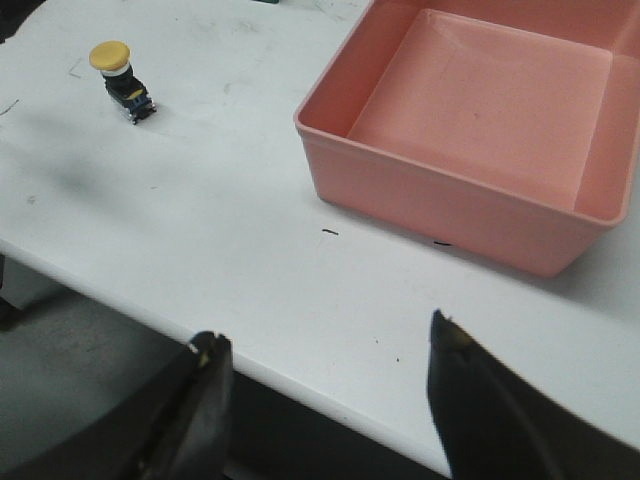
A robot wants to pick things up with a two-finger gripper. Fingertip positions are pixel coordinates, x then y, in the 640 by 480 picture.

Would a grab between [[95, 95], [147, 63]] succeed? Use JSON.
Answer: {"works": true}

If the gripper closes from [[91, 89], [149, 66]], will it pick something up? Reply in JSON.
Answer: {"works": true}

